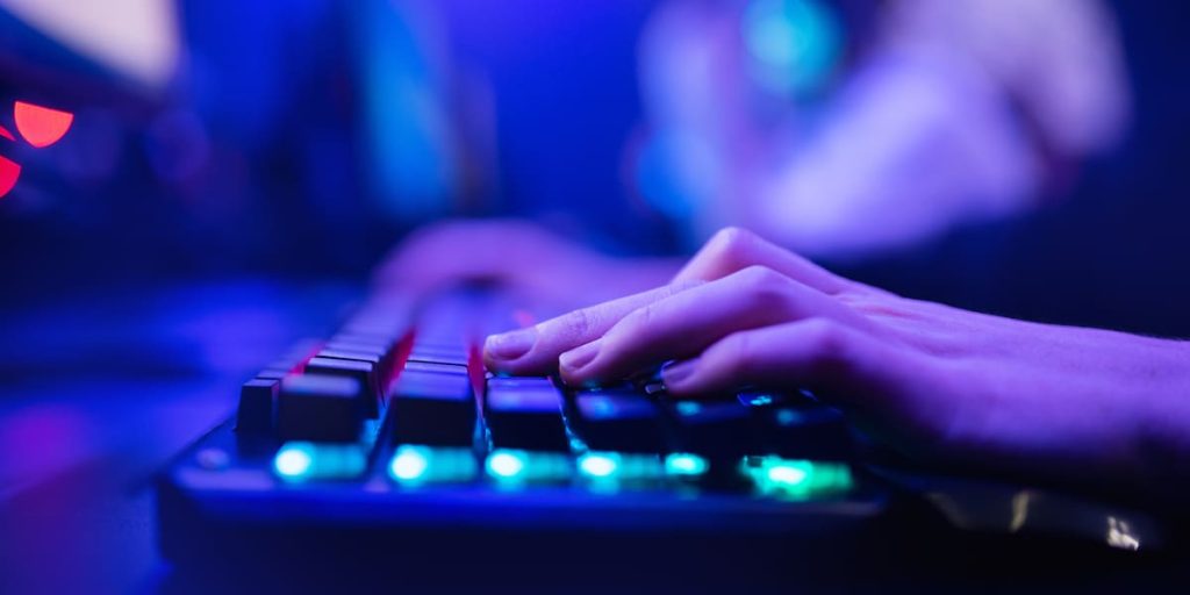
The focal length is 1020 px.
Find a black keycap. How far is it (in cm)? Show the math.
Location: (797, 428)
Opposite edges: (740, 401), (853, 445)
Apparent size = sqrt((853 - 740)**2 + (445 - 401)**2) = 121 px
Real size ~ 2.3 cm
Depth = focal length * real size / apparent size = 1020 * 2.3 / 121 = 19.4 cm
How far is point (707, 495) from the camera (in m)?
0.180
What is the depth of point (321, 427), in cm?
19.2
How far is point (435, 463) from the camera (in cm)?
18.7
